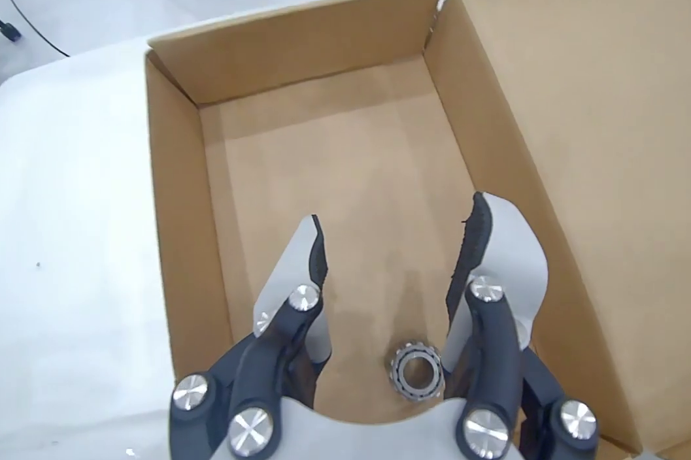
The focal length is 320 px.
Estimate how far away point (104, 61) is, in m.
0.275
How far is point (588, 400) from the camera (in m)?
0.168
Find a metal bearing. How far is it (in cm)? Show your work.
Pixel: (415, 377)
Endpoints: (408, 342), (423, 400)
Span in pixels = √((423 - 408)² + (400 - 342)²) = 60 px
Actual span ≈ 3.5 cm
Depth = focal length × actual span / span in pixels = 320 × 3.5 / 60 = 18.7 cm
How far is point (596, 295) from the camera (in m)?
0.158
